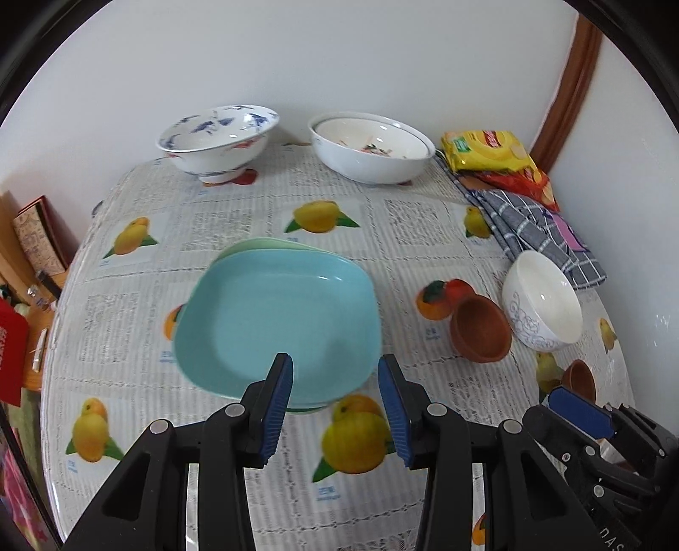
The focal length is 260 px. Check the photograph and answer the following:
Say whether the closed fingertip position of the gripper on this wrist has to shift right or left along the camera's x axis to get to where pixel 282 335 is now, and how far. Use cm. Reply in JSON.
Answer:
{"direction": "left", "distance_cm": 4.3}

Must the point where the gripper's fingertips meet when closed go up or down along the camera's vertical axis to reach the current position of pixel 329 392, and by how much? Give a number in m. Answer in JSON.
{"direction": "down", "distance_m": 0.035}

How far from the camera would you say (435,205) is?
0.35m

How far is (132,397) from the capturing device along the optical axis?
0.16 meters

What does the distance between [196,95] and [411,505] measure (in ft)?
2.00

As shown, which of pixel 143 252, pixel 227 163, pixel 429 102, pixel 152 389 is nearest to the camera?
pixel 152 389

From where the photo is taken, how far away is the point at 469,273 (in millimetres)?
289

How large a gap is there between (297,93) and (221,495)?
50.5cm

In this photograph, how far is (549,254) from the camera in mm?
255

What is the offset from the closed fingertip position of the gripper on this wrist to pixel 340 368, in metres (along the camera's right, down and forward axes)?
(0.004, 0.022, 0.065)

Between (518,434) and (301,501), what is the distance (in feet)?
0.53

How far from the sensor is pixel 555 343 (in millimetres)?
189

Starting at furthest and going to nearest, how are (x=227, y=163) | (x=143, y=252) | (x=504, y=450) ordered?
(x=227, y=163) → (x=143, y=252) → (x=504, y=450)

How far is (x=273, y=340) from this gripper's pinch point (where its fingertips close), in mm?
89

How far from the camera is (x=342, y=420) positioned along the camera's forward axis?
0.19 m

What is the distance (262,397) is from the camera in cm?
8.5

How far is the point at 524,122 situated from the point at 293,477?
0.81 m

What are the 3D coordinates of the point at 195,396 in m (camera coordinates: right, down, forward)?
(-0.113, 0.082, 0.178)

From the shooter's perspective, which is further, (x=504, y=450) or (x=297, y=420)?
(x=297, y=420)

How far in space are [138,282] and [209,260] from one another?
87 mm

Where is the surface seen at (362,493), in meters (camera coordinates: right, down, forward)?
(0.020, 0.149, 0.154)

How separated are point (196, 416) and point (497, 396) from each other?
27.2 centimetres

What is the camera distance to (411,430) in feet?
0.23

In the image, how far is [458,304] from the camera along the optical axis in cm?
22.7

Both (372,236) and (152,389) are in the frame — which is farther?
(372,236)

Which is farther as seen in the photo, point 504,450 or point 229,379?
point 229,379

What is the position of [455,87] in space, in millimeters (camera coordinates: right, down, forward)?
(245, -423, 362)
